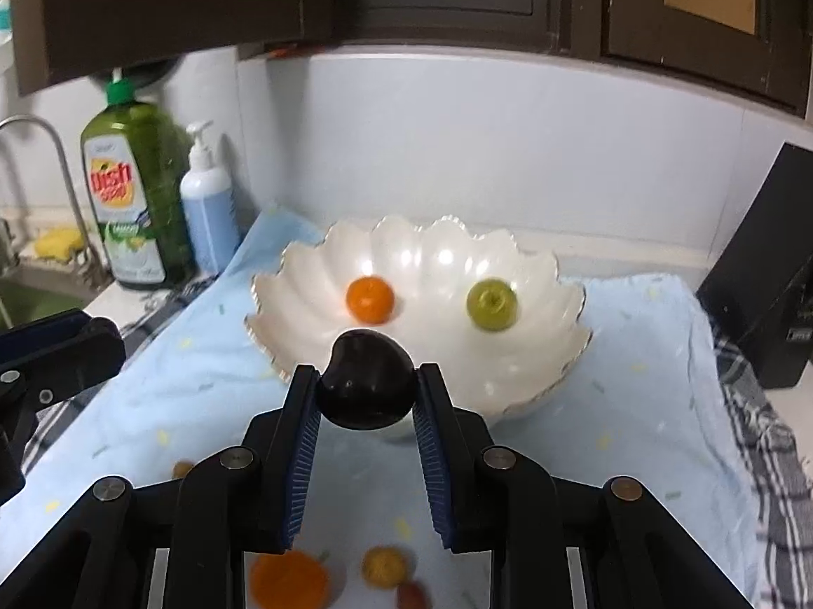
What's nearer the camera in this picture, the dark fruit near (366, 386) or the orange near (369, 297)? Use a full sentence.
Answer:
The nearer to the camera, of the dark fruit near (366, 386) and the orange near (369, 297), is the dark fruit.
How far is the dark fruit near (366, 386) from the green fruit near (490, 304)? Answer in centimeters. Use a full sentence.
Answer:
The 3D distance between the dark fruit near (366, 386) and the green fruit near (490, 304) comes to 28.9 cm.
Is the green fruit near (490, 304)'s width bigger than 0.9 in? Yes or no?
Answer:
Yes
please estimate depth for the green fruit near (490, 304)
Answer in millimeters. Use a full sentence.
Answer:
The depth of the green fruit near (490, 304) is 374 mm.
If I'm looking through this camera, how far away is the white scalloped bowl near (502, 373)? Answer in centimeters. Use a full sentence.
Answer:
The z-distance from the camera to the white scalloped bowl near (502, 373) is 34.3 cm.
